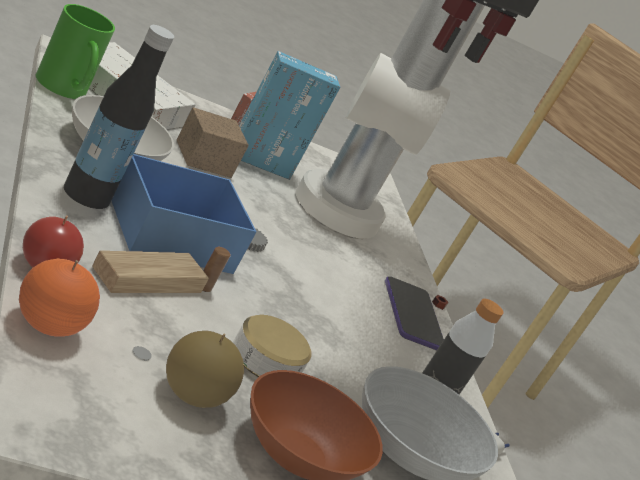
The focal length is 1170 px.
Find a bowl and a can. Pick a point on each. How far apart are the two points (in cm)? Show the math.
Bowl: at (427, 425), depth ≈ 134.8 cm
Can: at (271, 345), depth ≈ 127.9 cm
Gap across the image ≈ 20.2 cm
Depth gap = 134.8 - 127.9 = 6.9 cm
Total distance = sqrt(gap across the image^2 + depth gap^2) = sqrt(20.2^2 + 6.9^2) = 21.3 cm
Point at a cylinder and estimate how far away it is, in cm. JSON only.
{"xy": [215, 267], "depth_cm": 136.1}
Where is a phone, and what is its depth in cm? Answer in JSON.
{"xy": [414, 313], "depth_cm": 157.5}
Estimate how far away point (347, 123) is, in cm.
402.0
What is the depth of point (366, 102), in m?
1.62
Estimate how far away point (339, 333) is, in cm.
144.9
